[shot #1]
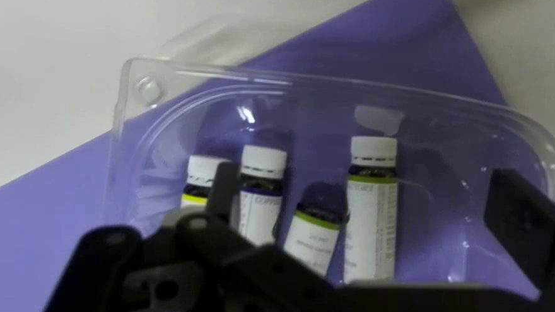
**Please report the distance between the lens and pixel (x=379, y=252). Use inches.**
roughly 8.7 inches

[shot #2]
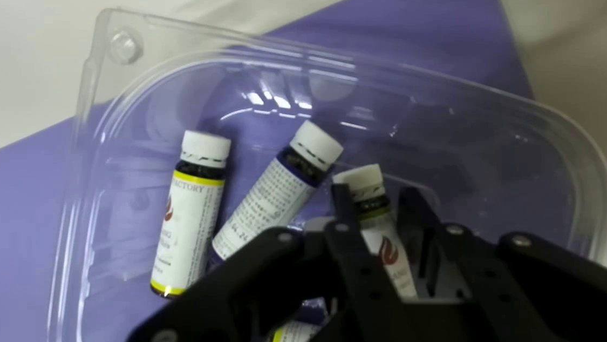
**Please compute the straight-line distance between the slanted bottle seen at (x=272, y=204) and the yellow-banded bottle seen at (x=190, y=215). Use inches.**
roughly 1.5 inches

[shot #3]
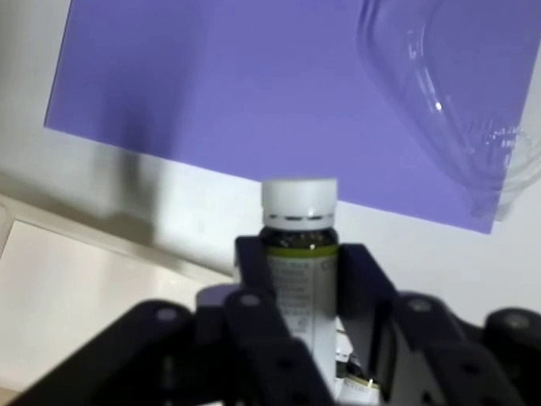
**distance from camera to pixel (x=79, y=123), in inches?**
roughly 10.6 inches

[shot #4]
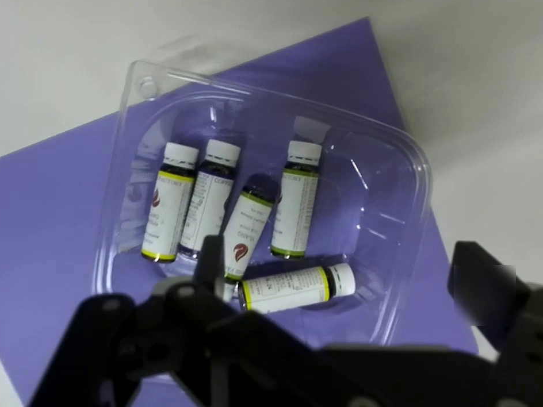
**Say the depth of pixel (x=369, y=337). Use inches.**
roughly 12.5 inches

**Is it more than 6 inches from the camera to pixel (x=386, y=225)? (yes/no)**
yes

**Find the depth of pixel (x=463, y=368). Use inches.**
roughly 3.6 inches

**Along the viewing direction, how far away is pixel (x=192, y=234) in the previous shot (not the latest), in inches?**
roughly 11.7 inches

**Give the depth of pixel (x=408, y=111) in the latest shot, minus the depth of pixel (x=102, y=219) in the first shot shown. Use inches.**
2.0 inches

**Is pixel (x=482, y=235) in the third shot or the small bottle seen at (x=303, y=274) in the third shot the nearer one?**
the small bottle seen at (x=303, y=274) in the third shot

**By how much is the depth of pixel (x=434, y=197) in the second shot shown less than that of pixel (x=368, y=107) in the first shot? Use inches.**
1.9 inches

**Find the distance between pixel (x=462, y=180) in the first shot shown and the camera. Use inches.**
roughly 9.3 inches

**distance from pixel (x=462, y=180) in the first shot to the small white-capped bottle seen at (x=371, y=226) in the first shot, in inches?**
roughly 2.2 inches

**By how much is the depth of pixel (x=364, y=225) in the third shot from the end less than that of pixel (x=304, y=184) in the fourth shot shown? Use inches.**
4.3 inches

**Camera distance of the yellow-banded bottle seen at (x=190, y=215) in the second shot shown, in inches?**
roughly 7.3 inches

